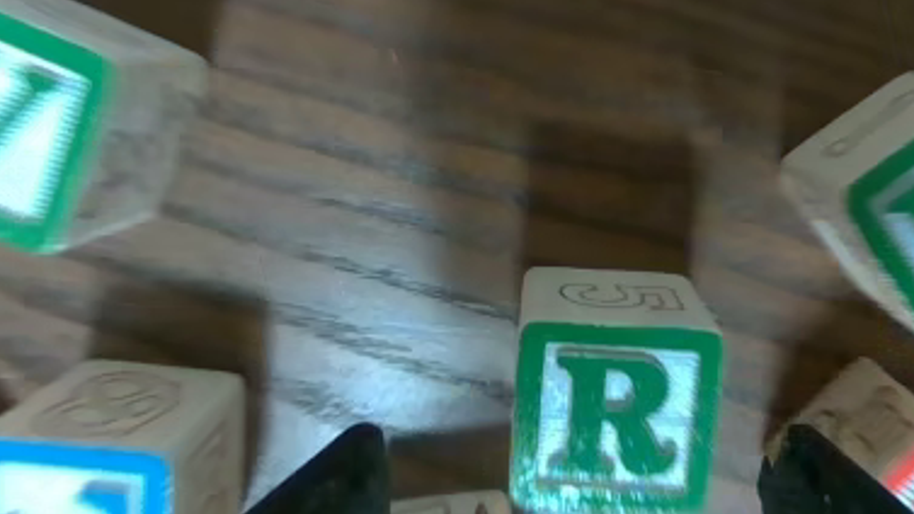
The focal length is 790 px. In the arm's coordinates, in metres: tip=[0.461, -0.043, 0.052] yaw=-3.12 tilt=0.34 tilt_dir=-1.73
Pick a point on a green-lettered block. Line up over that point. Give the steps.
Green-lettered block: at (619, 330)
Spot straight below the gripper: (558, 408)
Offset right in the picture ≈ 0.009 m
Offset up in the picture ≈ 0.011 m
Picture right, in the arm's axes = (cos(yaw), sin(yaw)) = (cos(-3.12), sin(-3.12)) = (-1.000, -0.022)
Picture up, in the arm's axes = (-sin(yaw), cos(yaw)) = (0.022, -1.000)
Move = offset right · picture right + offset up · picture up = 0.009 · (-1.000, -0.022) + 0.011 · (0.022, -1.000) = (-0.009, -0.011) m
New position = tip + move = (0.461, -0.043) + (-0.009, -0.011) = (0.452, -0.054) m
Length of the move = √((-0.009)² + (-0.011)²) = 0.014 m
Lined up to begin with (within 0.02 m)? 0.014 < 0.02, so yes
